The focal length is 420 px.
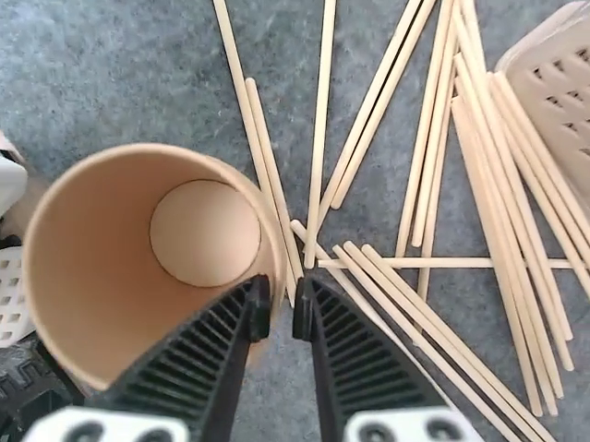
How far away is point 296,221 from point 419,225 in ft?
0.23

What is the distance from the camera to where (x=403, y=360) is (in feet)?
0.31

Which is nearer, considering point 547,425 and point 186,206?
point 186,206

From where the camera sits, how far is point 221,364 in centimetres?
9.6

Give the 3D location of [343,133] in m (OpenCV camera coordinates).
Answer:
(0.027, -0.049, 0.230)

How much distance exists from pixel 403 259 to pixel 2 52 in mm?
242

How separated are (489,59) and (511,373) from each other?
7.25 inches

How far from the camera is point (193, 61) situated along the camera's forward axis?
0.22 meters

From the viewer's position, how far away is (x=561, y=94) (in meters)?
0.19

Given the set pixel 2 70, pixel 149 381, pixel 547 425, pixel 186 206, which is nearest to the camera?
pixel 149 381

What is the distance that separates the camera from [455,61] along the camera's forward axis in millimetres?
223

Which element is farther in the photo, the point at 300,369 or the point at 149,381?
the point at 300,369

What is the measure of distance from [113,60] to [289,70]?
3.64 inches

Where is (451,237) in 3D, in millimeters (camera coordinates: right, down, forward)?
(90, 10, 239)

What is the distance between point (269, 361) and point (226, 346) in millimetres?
152

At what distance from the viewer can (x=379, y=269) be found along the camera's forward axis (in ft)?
0.76

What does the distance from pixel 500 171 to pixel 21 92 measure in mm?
260

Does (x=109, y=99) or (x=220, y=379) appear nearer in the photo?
(x=220, y=379)

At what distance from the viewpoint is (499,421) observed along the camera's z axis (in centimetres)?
25.3

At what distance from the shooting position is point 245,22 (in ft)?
0.72

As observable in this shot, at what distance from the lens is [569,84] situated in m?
0.18

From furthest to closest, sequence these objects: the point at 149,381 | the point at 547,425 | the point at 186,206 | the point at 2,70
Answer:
the point at 547,425 → the point at 2,70 → the point at 186,206 → the point at 149,381

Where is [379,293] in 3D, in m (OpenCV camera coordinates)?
(0.047, 0.041, 0.234)
